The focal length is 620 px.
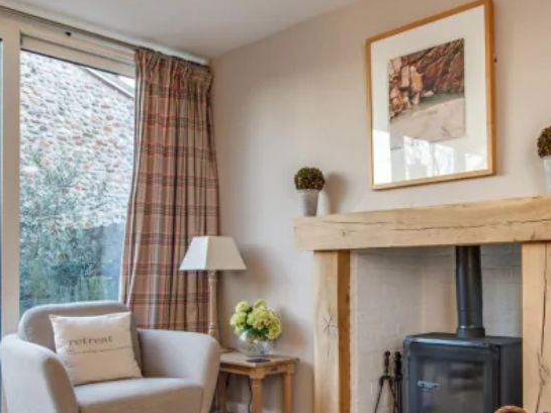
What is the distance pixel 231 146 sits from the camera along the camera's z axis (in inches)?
166

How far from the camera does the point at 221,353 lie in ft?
12.4

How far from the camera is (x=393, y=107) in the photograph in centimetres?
315

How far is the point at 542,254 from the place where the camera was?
236cm

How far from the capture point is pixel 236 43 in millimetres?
4156

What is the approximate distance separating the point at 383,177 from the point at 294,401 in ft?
4.62

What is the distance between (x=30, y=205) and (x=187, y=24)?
4.44ft

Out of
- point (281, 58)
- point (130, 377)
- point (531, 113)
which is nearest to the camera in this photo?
point (531, 113)

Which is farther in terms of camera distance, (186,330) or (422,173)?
(186,330)

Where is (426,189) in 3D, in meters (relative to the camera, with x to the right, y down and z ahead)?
(0.75, -0.08, 3.01)

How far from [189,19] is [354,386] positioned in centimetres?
226

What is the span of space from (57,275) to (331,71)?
1954 mm

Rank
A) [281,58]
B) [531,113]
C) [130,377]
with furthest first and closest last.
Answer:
[281,58] → [130,377] → [531,113]

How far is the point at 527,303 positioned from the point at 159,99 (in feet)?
8.64

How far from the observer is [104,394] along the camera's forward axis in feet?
9.40

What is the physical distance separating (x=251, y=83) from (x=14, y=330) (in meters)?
1.98

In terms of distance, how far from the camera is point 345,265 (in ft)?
10.7

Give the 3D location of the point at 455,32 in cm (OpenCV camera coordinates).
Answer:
(85, -81, 291)

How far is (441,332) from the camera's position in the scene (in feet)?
10.3

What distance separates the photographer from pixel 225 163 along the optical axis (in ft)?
13.9

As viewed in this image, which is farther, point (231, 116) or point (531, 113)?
point (231, 116)

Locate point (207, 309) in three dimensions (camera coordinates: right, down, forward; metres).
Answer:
(-0.42, 0.68, 4.12)
